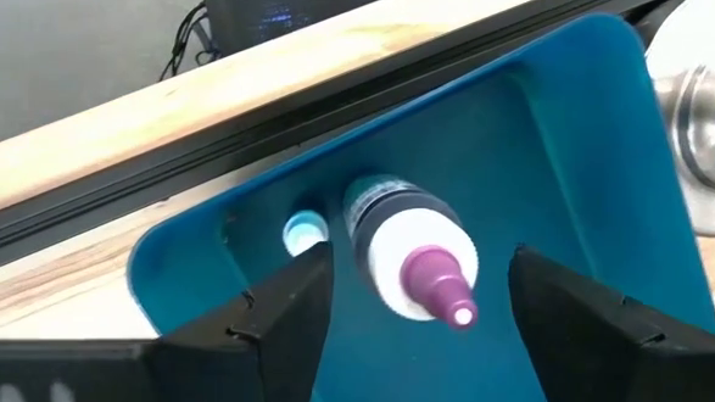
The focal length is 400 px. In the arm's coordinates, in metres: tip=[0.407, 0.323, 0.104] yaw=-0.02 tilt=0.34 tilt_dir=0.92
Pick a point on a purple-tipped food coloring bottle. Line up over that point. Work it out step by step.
Purple-tipped food coloring bottle: pixel (412, 257)
Where the gripper would land: (429, 264)
Error right in the picture ≈ -0.007 m
Error up in the picture ≈ 0.005 m
Picture right, in the arm's axes = (cos(yaw), sin(yaw)) = (cos(-0.02), sin(-0.02)) = (1.000, -0.020)
Picture up, in the arm's axes = (-sin(yaw), cos(yaw)) = (0.020, 1.000)
Move = error right × picture right + error up × picture up = -0.007 × (1.000, -0.020) + 0.005 × (0.020, 1.000) = (-0.007, 0.005) m
Target = tip + move = (0.407, 0.323) + (-0.007, 0.005) = (0.400, 0.328) m
Length of the move = √((-0.007)² + 0.005²) = 0.009 m
Lined up already (within 0.02 m)? 0.009 < 0.02, so yes
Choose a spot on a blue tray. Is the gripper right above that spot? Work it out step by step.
Blue tray: pixel (573, 156)
Where the gripper would land: (429, 264)
Error right in the picture ≈ 0.095 m
Error up in the picture ≈ 0.032 m
Picture right, in the arm's axes = (cos(yaw), sin(yaw)) = (cos(-0.02), sin(-0.02)) = (1.000, -0.020)
Picture up, in the arm's axes = (-sin(yaw), cos(yaw)) = (0.020, 1.000)
Move = error right × picture right + error up × picture up = 0.095 × (1.000, -0.020) + 0.032 × (0.020, 1.000) = (0.096, 0.030) m
Target = tip + move = (0.407, 0.323) + (0.096, 0.030) = (0.503, 0.353) m
Length of the move = √(0.096² + 0.030²) = 0.101 m
Lined up (within 0.02 m)? 0.101 ≥ 0.02, so no
